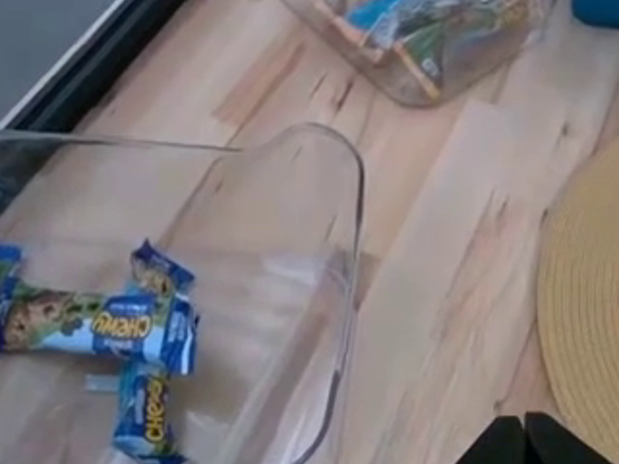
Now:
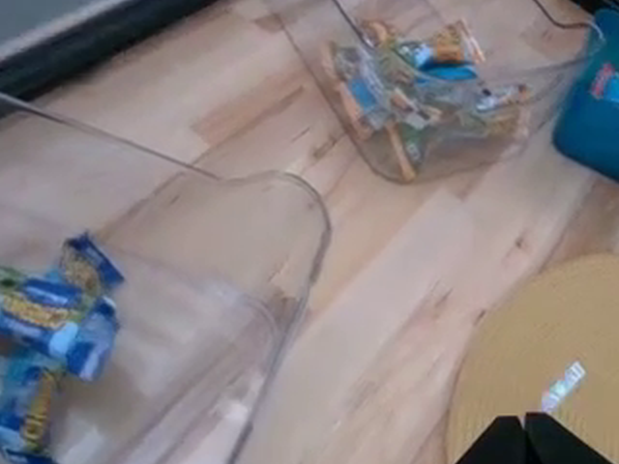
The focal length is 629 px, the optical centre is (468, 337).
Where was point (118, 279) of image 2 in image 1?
[189, 277]
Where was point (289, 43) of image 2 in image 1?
[279, 2]
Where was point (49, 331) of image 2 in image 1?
[139, 339]
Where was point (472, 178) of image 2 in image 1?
[500, 78]
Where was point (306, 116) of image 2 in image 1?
[316, 68]
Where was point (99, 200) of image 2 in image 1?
[152, 209]
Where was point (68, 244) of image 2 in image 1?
[135, 257]
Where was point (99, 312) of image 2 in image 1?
[177, 310]
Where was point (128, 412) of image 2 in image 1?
[234, 396]
